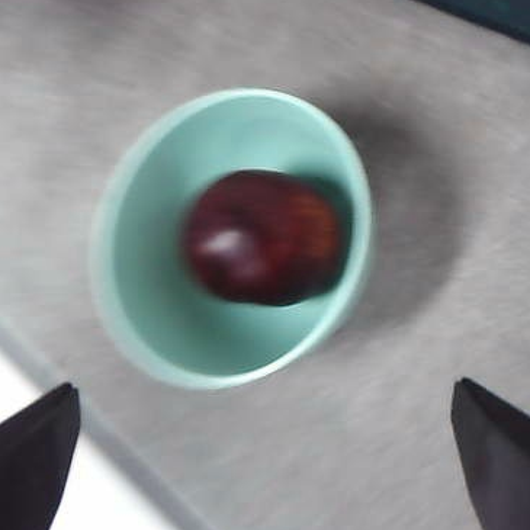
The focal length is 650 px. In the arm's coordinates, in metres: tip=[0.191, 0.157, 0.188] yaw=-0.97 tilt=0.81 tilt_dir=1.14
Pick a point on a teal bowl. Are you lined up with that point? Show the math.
Teal bowl: pixel (188, 337)
Where the gripper would land, going straight down: (457, 430)
Offset right in the picture ≈ -0.100 m
Offset up in the picture ≈ 0.036 m
Picture right, in the arm's axes = (cos(yaw), sin(yaw)) = (cos(-0.97), sin(-0.97)) = (0.565, -0.825)
Picture up, in the arm's axes = (-sin(yaw), cos(yaw)) = (0.825, 0.565)
Move = offset right × picture right + offset up × picture up = -0.100 × (0.565, -0.825) + 0.036 × (0.825, 0.565) = (-0.027, 0.103) m
New position = tip + move = (0.191, 0.157) + (-0.027, 0.103) = (0.164, 0.260) m
Length of the move = √((-0.027)² + 0.103²) = 0.106 m
Lined up (within 0.02 m)? 0.106 ≥ 0.02, so no
